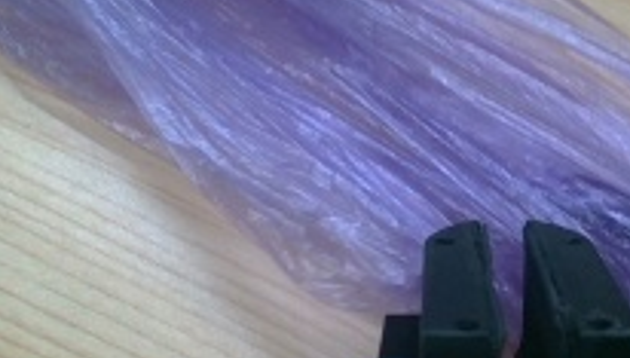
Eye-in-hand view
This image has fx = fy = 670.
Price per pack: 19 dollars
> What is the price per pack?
The price per pack is 19 dollars.
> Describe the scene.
A thin, crinkled sheet of translucent purple plastic, perhaps a bag, stretches across a light wood-grained surface. Two dark gripper fingers reach in from the lower right, over the plastic.
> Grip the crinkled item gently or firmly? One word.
Gently
> How do the spot at pixel x=441, y=59 and the spot at pixel x=570, y=172 compare, which is closer to the camera?
The spot at pixel x=570, y=172
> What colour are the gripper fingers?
Black or very dark grey
> Checking: how far is the purple plastic bag at pixel x=383, y=90 from my camera right now? A rough figure will do.
Approx. 148 millimeters
